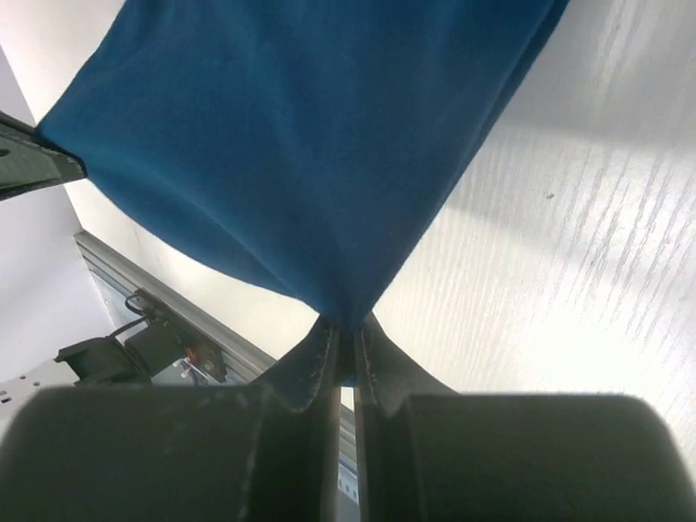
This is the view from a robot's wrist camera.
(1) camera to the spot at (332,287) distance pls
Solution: 13.1 centimeters
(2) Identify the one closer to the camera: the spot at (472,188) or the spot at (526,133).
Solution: the spot at (526,133)
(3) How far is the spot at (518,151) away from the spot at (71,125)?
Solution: 22.6 centimeters
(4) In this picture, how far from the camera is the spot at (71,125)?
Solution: 21.7 centimeters
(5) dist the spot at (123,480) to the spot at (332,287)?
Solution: 10.4 centimeters
